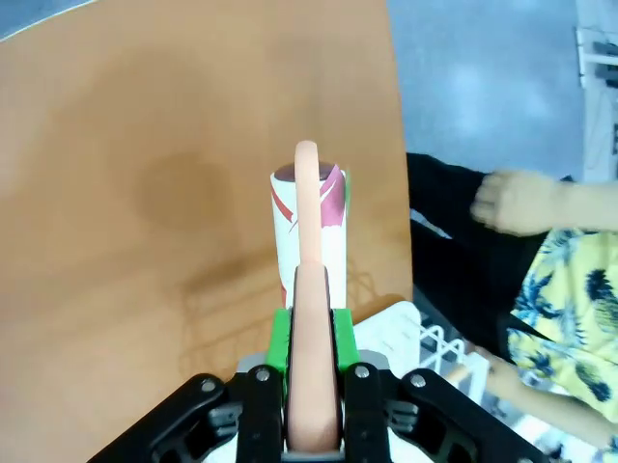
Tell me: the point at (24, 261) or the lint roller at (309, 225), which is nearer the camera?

The lint roller at (309, 225), by the look of it.

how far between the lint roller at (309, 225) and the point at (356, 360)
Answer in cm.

Somewhere around 6.5 centimetres.

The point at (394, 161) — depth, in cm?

The depth is 34.3 centimetres.

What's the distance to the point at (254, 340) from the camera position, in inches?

About 13.3 inches from the camera.

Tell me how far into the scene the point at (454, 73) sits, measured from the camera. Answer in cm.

Its depth is about 136.1 centimetres.

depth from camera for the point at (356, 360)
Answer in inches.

The camera is 4.6 inches from the point at (356, 360).

